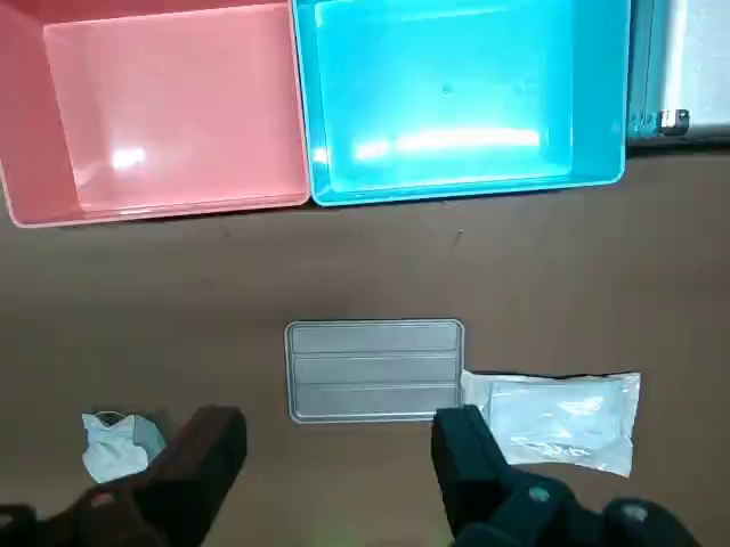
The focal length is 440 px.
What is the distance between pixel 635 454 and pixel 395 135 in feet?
1.815

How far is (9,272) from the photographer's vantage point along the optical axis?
582 millimetres

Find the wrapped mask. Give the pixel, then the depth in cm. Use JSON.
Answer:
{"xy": [560, 419], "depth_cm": 58.1}

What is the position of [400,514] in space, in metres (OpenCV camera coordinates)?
(0.048, 0.348, 0.644)

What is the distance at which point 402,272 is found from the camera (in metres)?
0.573

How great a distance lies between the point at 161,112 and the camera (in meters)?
0.538

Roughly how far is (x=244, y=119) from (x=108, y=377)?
1.315ft

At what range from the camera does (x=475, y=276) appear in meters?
0.572

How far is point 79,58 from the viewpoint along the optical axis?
526 mm

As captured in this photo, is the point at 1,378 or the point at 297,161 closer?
the point at 297,161

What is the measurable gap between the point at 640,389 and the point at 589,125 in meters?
0.361

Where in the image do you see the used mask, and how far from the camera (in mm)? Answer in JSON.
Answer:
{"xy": [119, 445], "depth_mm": 618}

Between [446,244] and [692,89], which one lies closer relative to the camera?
[692,89]

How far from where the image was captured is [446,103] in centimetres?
53.0

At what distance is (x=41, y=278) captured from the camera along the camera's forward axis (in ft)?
1.913

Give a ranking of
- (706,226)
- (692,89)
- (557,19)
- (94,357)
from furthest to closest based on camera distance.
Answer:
1. (94,357)
2. (706,226)
3. (557,19)
4. (692,89)

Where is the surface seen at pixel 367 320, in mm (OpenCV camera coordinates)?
(-1, 56, 585)

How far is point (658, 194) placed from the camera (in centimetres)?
54.7

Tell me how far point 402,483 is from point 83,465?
464mm
